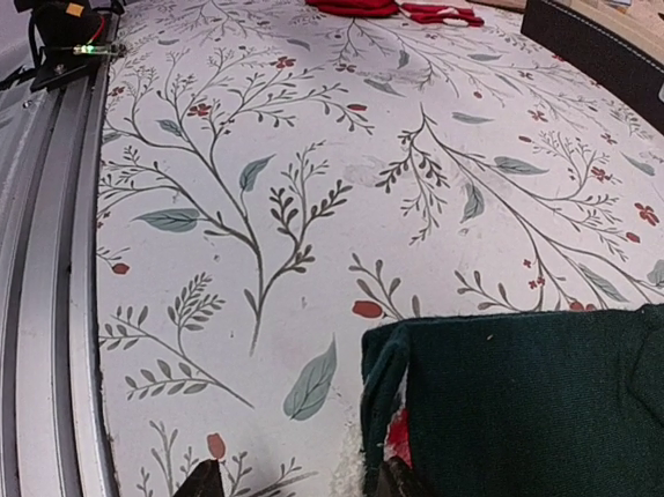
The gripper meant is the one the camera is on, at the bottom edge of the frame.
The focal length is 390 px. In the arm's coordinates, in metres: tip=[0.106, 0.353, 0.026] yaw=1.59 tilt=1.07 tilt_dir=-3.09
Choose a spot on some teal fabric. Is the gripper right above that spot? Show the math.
Teal fabric: pixel (537, 409)
Going straight down, the gripper lands at: (305, 482)
Error right in the image ≈ 0.071 m
Error up in the image ≈ 0.011 m
Image right, in the arm's axes = (cos(yaw), sin(yaw)) = (cos(1.59), sin(1.59)) = (-0.019, 1.000)
Image up, in the arm's axes = (-sin(yaw), cos(yaw)) = (-1.000, -0.019)
Move = error right · image right + error up · image up = 0.071 · (-0.019, 1.000) + 0.011 · (-1.000, -0.019) = (-0.012, 0.071) m
New position = tip + move = (0.106, 0.353) + (-0.012, 0.071) = (0.094, 0.424) m
Distance to move = √((-0.012)² + 0.071²) = 0.072 m
Lined up (within 0.02 m)? 0.072 ≥ 0.02, so no
